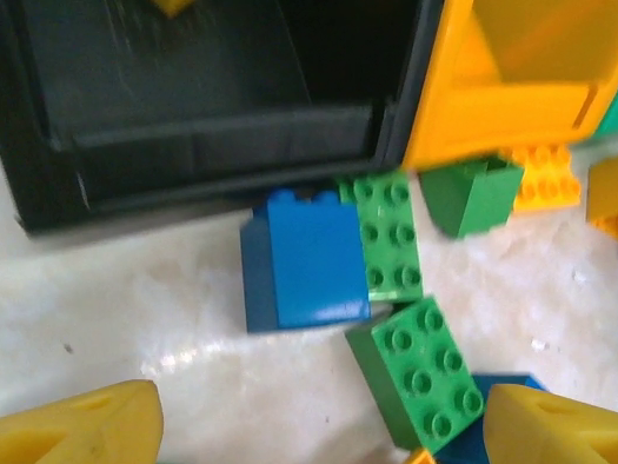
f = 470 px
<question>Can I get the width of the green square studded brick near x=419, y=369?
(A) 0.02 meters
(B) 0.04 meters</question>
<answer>B</answer>
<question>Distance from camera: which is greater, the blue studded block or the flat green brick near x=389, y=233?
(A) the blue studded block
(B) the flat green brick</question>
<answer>B</answer>
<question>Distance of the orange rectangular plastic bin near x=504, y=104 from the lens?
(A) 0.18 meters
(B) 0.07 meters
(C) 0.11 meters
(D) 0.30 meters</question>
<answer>A</answer>
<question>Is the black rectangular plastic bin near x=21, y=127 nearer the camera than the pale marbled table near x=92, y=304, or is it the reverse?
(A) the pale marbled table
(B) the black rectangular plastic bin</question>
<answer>B</answer>
